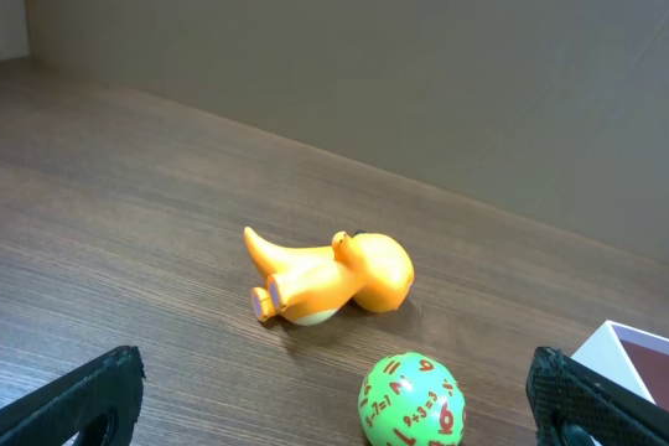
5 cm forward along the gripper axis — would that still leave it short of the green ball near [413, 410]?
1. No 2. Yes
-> 2
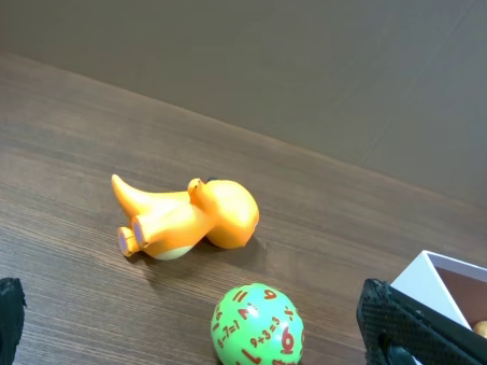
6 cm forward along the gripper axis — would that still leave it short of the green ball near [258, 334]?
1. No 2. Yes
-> 2
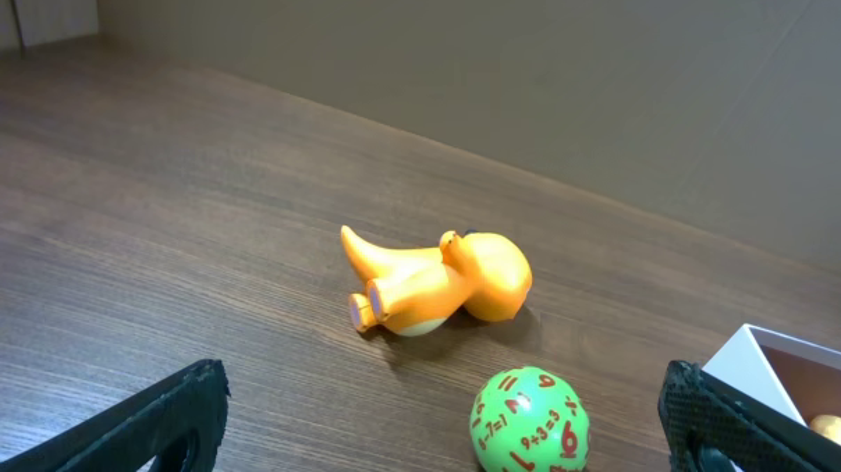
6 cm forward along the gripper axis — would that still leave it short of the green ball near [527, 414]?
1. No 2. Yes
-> 2
